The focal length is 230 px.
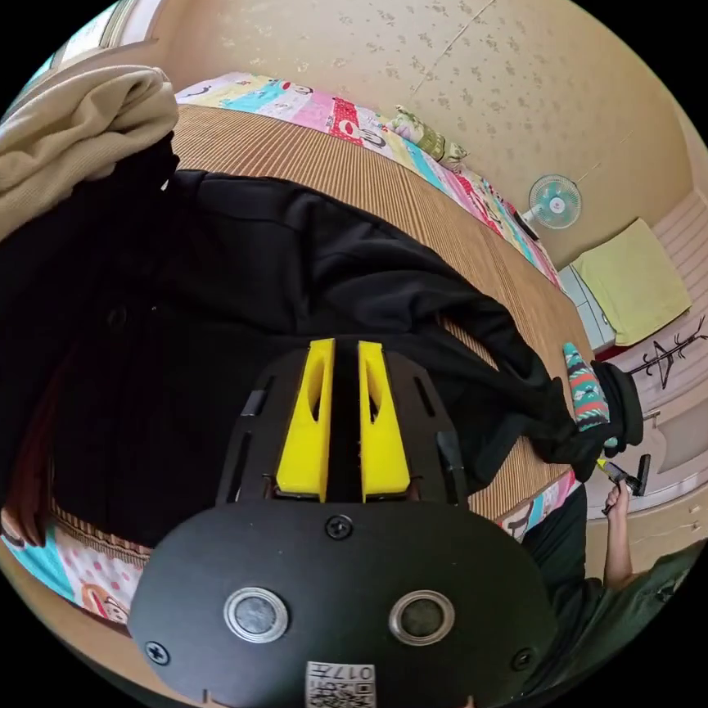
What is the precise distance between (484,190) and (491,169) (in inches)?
10.99

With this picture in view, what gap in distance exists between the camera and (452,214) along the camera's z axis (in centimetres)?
58.3

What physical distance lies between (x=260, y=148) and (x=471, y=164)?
151.3 cm

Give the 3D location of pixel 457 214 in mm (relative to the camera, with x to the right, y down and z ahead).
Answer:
(327, -435, 607)

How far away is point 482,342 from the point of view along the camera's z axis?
0.371m

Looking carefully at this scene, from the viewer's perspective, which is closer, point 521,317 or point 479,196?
point 521,317

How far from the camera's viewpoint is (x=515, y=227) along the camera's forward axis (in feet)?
3.462

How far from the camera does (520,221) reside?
1192 mm

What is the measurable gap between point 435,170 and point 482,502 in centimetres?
118.6

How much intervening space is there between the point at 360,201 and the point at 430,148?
0.978m

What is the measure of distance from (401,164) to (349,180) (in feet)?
1.073

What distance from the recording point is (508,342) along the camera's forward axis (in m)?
0.354

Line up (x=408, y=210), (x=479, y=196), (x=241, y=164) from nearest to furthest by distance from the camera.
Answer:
(x=241, y=164)
(x=408, y=210)
(x=479, y=196)

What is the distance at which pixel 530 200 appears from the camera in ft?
3.500

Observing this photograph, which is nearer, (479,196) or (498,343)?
(498,343)

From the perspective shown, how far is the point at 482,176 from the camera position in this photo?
117.4 centimetres

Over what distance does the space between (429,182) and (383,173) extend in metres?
0.236

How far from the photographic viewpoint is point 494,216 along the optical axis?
89.7 cm

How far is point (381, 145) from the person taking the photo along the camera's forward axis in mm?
605

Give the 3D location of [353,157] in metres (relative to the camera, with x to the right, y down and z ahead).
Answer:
(0.000, -0.498, 0.459)

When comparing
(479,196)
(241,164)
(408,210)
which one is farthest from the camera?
(479,196)

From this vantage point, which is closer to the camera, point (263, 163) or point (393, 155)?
point (263, 163)

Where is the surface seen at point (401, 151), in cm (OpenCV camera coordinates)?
(18.9, -78.0, 67.6)
